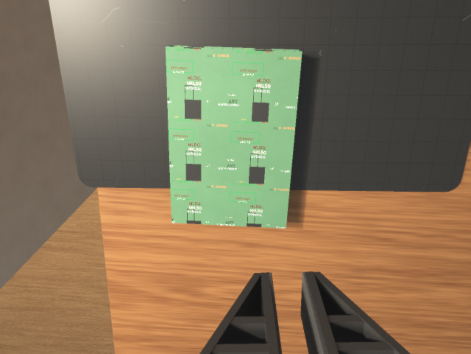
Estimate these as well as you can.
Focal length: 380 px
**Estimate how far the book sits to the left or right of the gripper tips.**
Left by 0.8 in.

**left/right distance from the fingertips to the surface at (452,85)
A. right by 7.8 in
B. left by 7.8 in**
A

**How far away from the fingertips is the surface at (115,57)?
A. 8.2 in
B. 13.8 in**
B

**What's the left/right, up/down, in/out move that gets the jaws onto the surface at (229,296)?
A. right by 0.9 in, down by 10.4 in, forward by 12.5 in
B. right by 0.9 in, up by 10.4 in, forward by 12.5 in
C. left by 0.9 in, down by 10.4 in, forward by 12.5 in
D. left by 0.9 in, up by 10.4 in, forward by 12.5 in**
C

